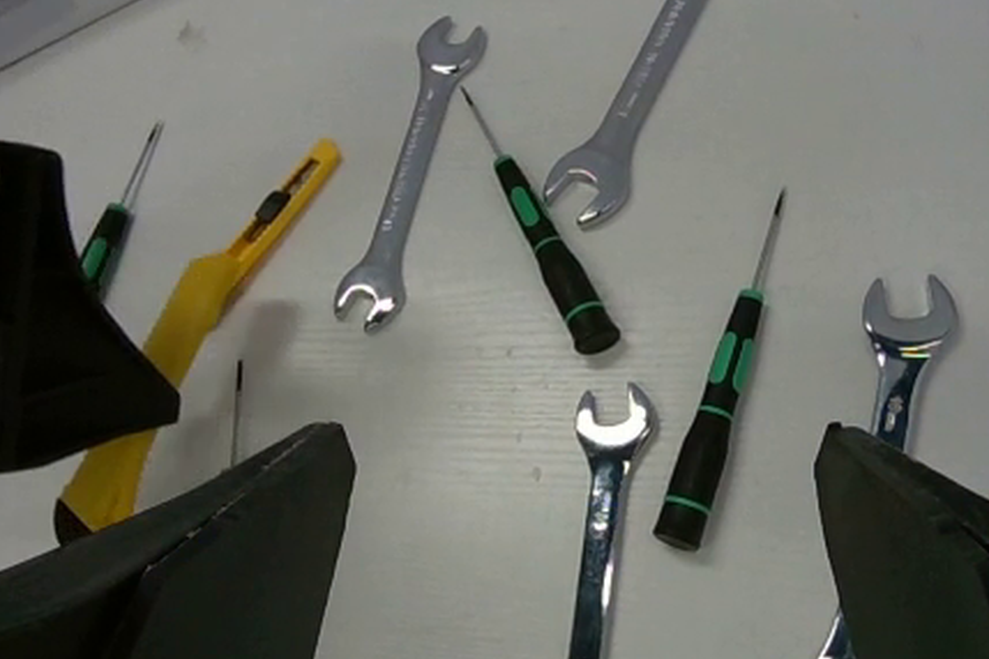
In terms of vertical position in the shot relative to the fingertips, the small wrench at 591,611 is further down.
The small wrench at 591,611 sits 17.9 centimetres from the gripper's fingertips.
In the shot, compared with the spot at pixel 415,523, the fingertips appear higher.
